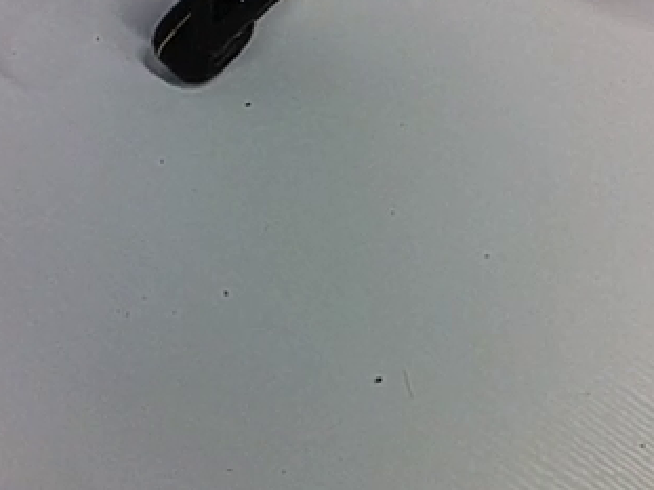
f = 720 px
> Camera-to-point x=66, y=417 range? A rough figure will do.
Roughly 0.28 m
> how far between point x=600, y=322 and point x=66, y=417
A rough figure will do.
Roughly 0.24 m
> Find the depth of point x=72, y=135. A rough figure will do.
Roughly 0.35 m
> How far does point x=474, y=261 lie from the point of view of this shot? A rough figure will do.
Roughly 0.33 m
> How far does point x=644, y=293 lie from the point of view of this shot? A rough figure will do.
Roughly 0.33 m
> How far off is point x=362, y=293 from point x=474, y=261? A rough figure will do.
Roughly 0.06 m
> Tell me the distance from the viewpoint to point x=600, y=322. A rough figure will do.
Roughly 0.32 m
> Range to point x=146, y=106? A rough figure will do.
Roughly 0.37 m
